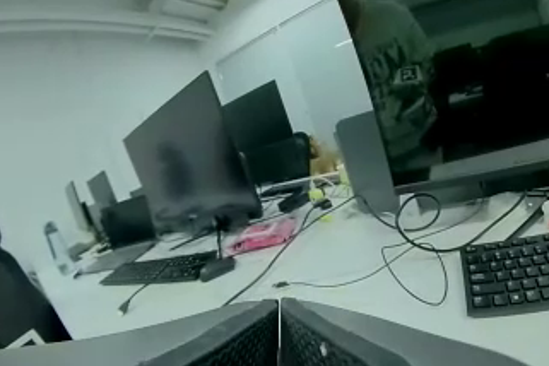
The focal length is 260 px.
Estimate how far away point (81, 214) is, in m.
1.43
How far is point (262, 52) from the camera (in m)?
3.16
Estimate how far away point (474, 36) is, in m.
0.29
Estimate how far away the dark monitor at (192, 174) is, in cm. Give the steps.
True size: about 38.3 cm
Opposite edges: (164, 104), (212, 223)
Size in the image = sqrt((212 - 164)^2 + (223 - 104)^2) = 128 px
Distance = focal length * true size / size in the image = 260 * 38.3 / 128 = 77.8 cm
